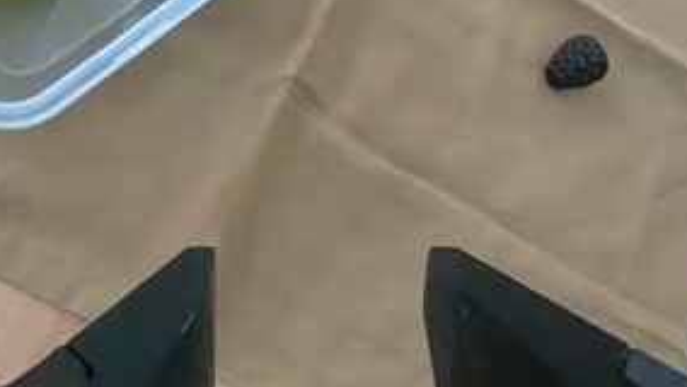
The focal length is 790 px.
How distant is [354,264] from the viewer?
33.1cm

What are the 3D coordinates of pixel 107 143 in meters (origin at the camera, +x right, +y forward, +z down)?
(-0.093, 0.301, -0.020)

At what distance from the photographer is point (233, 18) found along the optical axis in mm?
322

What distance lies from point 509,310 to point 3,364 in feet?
0.813

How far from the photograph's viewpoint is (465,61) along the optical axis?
357 mm

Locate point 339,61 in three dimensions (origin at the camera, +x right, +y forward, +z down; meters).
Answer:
(-0.002, 0.337, -0.057)

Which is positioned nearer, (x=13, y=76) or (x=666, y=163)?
(x=13, y=76)

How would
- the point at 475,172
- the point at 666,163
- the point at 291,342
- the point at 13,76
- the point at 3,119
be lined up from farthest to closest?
the point at 666,163 > the point at 475,172 > the point at 291,342 > the point at 13,76 > the point at 3,119

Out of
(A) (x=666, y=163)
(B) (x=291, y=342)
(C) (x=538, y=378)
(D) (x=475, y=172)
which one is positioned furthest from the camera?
(A) (x=666, y=163)

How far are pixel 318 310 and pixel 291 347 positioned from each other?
0.018 m

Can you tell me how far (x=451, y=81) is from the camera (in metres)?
0.354

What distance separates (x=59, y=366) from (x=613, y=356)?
5.1cm

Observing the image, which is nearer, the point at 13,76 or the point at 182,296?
the point at 182,296

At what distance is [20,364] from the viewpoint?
28.5 cm

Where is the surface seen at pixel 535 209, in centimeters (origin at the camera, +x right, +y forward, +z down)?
(8.5, 36.3, 0.7)

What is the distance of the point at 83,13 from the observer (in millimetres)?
301

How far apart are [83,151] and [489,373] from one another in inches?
9.60

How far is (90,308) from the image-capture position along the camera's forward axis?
0.294 metres

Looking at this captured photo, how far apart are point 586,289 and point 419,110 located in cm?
11.2

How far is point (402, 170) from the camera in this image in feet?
1.123

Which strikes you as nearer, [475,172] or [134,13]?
[134,13]

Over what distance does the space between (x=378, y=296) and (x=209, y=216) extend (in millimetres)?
79

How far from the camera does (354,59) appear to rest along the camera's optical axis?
1.113ft
